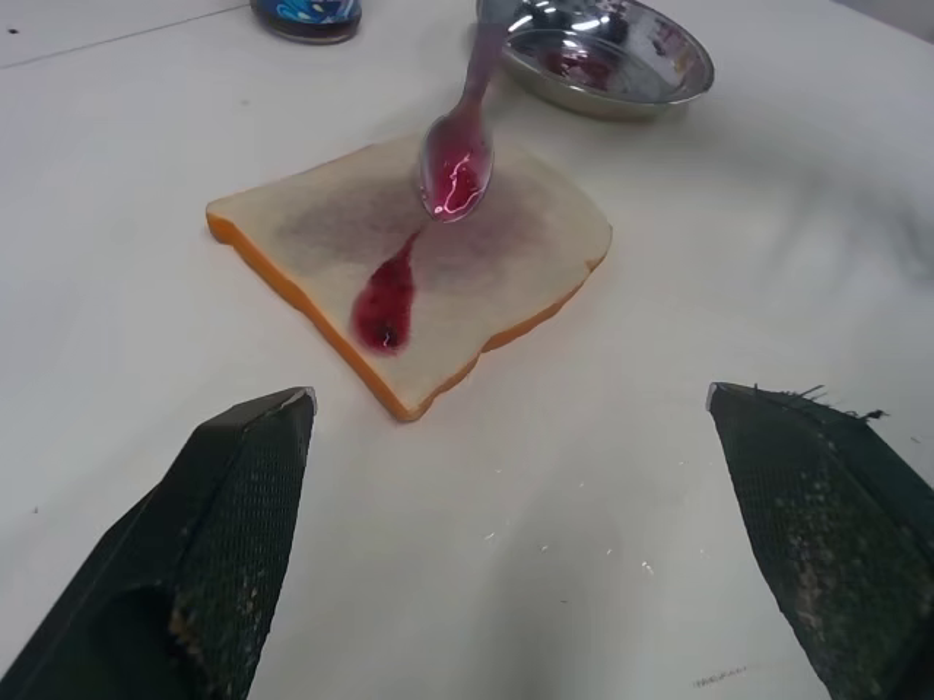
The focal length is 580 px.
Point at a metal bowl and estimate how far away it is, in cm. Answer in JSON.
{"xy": [613, 50], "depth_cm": 35.9}
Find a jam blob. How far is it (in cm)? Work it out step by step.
Location: (383, 305)
Edge pixels: (363, 287), (413, 292)
Size in the image = √((413 − 363)² + (292 − 287)²) = 50 px
Actual size ≈ 1.6 cm
Distance = focal length × actual size ÷ size in the image = 580 × 1.6 ÷ 50 = 18.6 cm
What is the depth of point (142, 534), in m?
0.06
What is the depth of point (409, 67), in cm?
30.7
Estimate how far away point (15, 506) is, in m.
0.14
